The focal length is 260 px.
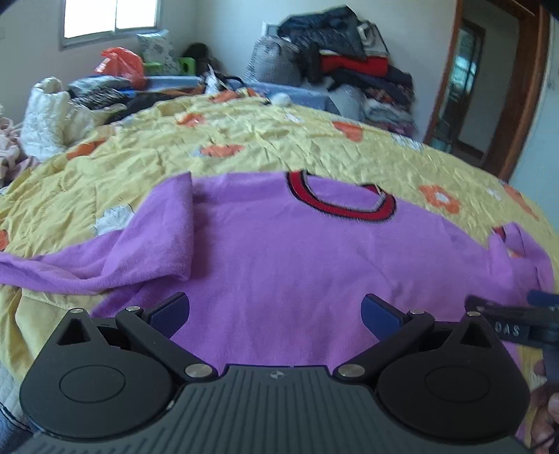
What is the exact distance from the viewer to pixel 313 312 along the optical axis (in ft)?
0.762

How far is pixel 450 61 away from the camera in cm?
155.4

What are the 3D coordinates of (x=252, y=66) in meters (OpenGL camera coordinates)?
(-0.191, 1.315, -1.730)

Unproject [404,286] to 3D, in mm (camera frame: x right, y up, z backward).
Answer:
(142, -58, -262)

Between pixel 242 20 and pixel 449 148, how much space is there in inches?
129.35

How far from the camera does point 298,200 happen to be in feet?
1.172

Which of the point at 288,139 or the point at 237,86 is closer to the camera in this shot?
the point at 288,139

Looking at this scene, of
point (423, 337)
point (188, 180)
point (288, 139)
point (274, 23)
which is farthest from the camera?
point (274, 23)

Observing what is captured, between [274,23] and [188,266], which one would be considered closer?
[188,266]

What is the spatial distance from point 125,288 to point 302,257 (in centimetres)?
18.3

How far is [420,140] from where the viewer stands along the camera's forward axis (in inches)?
83.79

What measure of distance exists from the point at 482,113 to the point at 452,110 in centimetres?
49.5

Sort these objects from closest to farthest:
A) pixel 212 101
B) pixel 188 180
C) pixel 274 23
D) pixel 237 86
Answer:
1. pixel 188 180
2. pixel 212 101
3. pixel 237 86
4. pixel 274 23

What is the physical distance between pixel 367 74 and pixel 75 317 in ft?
7.011

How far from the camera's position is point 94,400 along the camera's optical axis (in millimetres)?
39

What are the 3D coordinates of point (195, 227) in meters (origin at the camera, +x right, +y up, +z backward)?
(-0.097, 0.008, -0.302)

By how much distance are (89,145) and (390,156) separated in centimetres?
70.1

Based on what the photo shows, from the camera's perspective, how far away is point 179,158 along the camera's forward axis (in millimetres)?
426

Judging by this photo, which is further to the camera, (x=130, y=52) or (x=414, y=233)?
(x=130, y=52)

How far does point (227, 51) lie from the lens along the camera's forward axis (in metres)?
2.278

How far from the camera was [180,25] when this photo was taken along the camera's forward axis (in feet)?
6.464

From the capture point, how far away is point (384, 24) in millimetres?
1572

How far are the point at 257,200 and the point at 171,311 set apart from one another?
252 mm
